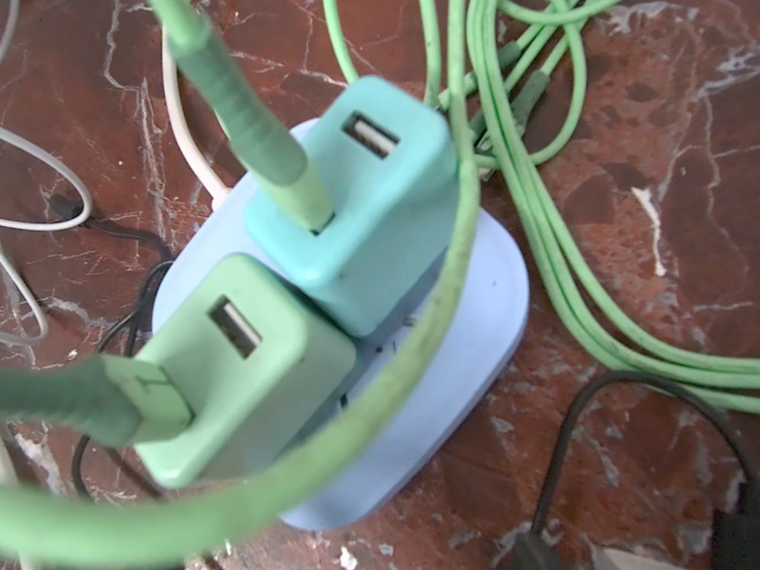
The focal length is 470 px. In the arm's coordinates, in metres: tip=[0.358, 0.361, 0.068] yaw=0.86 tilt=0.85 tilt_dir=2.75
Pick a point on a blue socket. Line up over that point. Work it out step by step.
Blue socket: at (455, 384)
Going straight down, the gripper lands at: (395, 519)
Gap right in the picture ≈ 0.023 m
Gap up in the picture ≈ 0.033 m
Picture right, in the arm's axes = (cos(yaw), sin(yaw)) = (cos(0.86), sin(0.86)) = (0.652, 0.758)
Picture up, in the arm's axes = (-sin(yaw), cos(yaw)) = (-0.758, 0.652)
Move = gap right × picture right + gap up × picture up = 0.023 × (0.652, 0.758) + 0.033 × (-0.758, 0.652) = (-0.010, 0.039) m
Target = tip + move = (0.358, 0.361) + (-0.010, 0.039) = (0.348, 0.400) m
Distance to move = √((-0.010)² + 0.039²) = 0.040 m
Already lined up (within 0.02 m)? 0.040 ≥ 0.02, so no
